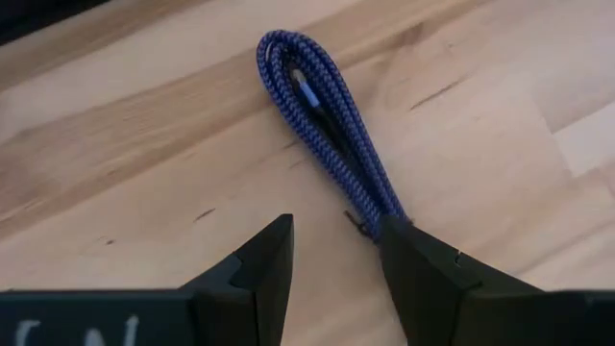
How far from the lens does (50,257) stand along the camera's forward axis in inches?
4.61

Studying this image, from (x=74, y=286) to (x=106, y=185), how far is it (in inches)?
1.57

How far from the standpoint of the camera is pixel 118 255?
119mm

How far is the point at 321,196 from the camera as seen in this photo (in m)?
0.127

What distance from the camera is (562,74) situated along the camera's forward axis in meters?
0.138

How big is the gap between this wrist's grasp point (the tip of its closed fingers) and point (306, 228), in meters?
0.020

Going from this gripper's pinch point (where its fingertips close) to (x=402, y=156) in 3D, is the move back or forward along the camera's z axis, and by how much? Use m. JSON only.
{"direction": "forward", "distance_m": 0.021}

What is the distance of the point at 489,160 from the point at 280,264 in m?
0.105

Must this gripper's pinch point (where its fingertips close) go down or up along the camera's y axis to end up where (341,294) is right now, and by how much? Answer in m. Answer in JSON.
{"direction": "down", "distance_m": 0.029}

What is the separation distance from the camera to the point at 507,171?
0.134m

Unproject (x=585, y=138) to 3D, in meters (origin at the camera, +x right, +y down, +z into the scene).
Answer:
(0.124, -0.016, 0.138)

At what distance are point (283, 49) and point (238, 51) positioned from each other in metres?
0.021

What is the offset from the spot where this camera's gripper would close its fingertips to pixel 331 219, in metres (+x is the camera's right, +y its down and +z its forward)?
(-0.002, -0.001, 0.017)

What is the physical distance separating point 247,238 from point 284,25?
0.291 ft

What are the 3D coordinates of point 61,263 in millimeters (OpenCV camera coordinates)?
(-95, 34, 117)

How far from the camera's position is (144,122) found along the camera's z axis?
122mm

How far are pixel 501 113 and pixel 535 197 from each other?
4.0 cm

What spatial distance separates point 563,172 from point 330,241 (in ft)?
0.356

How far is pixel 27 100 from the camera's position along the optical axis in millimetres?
118

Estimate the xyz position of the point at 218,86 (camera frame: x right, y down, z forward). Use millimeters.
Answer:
(-37, -36, 125)

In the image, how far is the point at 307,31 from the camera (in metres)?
0.129

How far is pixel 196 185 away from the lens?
123 mm
